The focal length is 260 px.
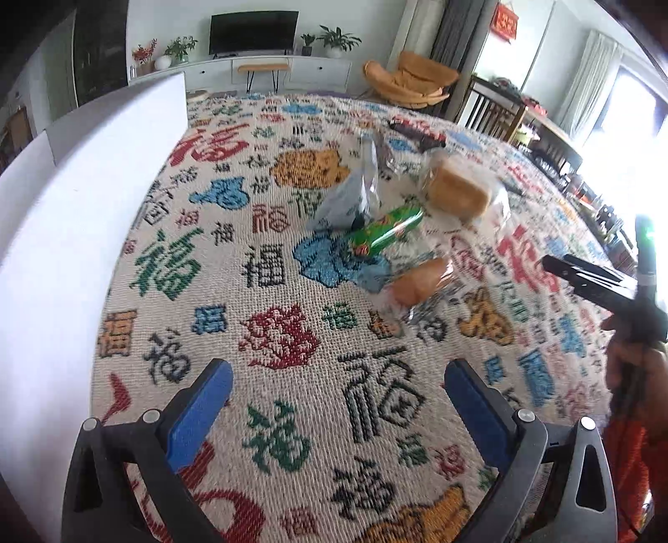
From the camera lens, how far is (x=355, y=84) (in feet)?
6.534

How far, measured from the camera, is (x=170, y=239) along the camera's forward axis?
0.178 m

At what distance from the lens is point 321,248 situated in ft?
0.653

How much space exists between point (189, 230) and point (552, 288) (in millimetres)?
389

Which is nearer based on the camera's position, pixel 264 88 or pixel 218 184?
pixel 218 184

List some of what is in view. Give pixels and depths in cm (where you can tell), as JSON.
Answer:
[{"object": "patterned tablecloth", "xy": [292, 417], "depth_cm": 12.8}, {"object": "white box wall", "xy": [84, 200]}, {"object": "wrapped bread loaf", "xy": [459, 190], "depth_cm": 23.5}, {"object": "green sausage stick", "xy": [382, 232], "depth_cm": 19.2}, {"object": "small wrapped bun", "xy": [422, 282], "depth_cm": 17.3}, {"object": "silver-blue packet", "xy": [350, 196], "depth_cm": 19.2}]

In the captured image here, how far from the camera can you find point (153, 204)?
197 mm

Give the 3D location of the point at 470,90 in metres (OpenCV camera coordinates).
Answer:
(1.177, -1.750, 1.542)

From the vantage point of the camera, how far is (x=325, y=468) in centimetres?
11.5

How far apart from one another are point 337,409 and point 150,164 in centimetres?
29.2

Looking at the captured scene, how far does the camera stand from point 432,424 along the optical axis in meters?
0.136

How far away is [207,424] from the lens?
0.259 feet

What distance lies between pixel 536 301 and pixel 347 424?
229mm

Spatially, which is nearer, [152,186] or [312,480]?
[312,480]

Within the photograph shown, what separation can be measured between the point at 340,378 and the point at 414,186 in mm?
235

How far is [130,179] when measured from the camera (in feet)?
0.533

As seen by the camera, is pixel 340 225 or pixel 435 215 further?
pixel 435 215

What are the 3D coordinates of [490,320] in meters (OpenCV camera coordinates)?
(0.128, 0.027, 0.188)
